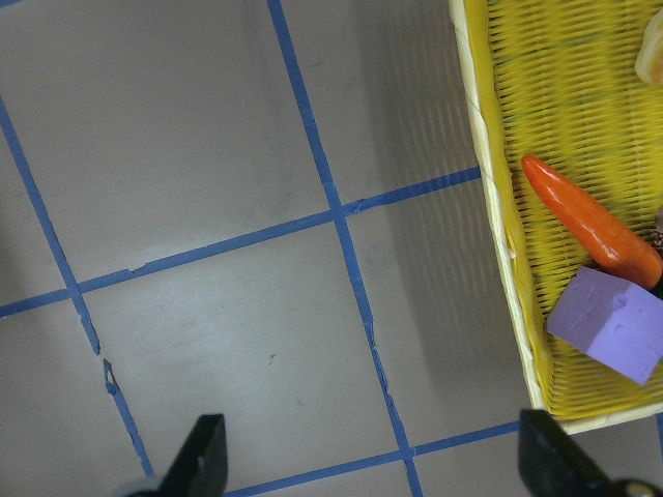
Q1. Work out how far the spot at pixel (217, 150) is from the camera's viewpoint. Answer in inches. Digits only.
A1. 15.5

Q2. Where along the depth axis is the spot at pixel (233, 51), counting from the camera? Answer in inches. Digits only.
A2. 14.8

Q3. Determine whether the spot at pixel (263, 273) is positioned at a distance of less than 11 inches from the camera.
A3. no

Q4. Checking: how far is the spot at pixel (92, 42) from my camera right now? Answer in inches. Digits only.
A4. 14.9

